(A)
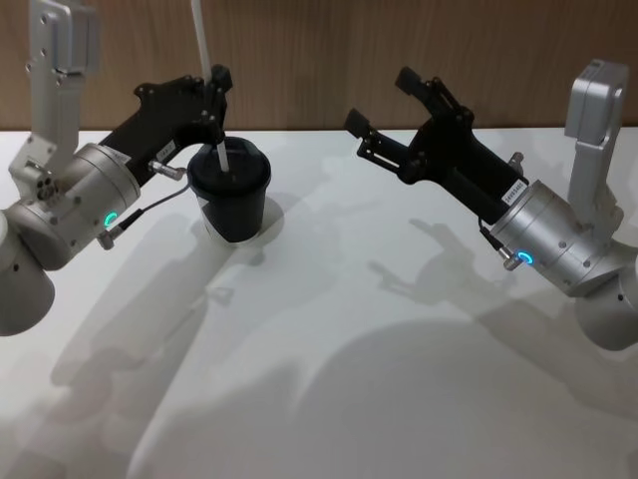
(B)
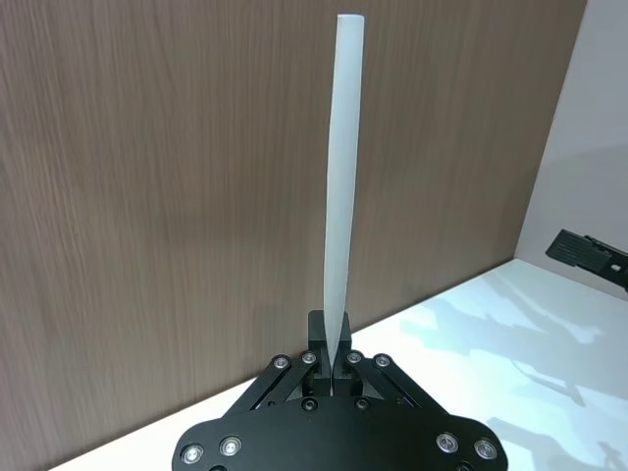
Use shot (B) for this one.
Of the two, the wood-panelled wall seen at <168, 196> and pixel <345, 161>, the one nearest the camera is pixel <345, 161>.
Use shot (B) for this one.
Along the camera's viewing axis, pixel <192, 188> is 309 mm out.
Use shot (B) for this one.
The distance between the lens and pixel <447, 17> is 419 mm.
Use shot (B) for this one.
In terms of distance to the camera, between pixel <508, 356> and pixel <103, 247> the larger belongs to pixel <508, 356>.
